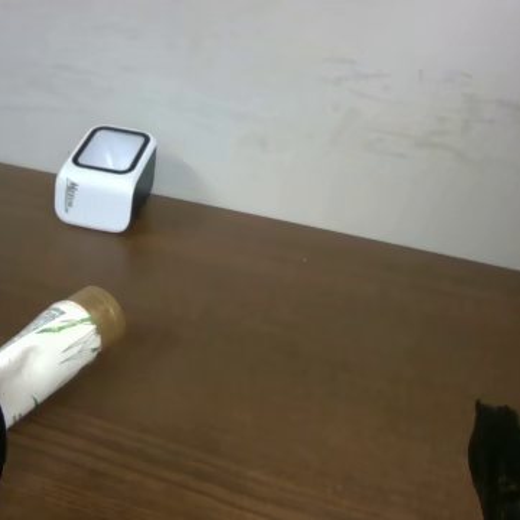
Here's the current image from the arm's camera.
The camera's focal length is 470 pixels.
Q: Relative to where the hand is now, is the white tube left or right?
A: The answer is left.
